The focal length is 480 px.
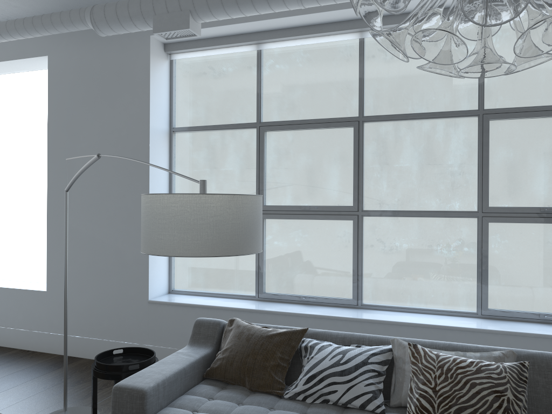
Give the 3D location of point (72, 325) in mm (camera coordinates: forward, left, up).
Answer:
(4520, 1924, -1124)

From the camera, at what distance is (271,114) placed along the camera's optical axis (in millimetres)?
18282

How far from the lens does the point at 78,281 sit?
449cm

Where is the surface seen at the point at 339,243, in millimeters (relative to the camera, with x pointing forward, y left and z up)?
(18919, -2528, -1440)

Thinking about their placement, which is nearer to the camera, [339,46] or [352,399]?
[352,399]

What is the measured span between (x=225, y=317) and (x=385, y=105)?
18.0 m

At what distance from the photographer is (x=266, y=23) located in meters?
3.94

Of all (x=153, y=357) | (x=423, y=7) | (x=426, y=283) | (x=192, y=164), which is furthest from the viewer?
(x=426, y=283)

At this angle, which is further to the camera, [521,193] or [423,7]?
[521,193]

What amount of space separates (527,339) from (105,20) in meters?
3.74

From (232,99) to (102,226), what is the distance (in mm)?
13829

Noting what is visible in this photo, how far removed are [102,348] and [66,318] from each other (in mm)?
1288

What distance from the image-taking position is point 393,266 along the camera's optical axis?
1984cm

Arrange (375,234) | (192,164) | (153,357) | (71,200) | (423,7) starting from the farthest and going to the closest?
(375,234)
(192,164)
(71,200)
(153,357)
(423,7)

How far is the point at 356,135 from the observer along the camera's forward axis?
392cm

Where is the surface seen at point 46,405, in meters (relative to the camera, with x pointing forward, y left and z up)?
(3.41, 1.64, -1.41)

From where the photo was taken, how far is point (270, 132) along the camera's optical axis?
1794cm

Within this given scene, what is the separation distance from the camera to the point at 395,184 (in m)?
20.0

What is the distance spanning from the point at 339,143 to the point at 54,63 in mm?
15869

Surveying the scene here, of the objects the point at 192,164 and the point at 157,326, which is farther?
the point at 192,164

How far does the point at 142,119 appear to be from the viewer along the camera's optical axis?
425cm

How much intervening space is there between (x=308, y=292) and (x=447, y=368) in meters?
16.1

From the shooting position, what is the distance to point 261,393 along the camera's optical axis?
2626mm
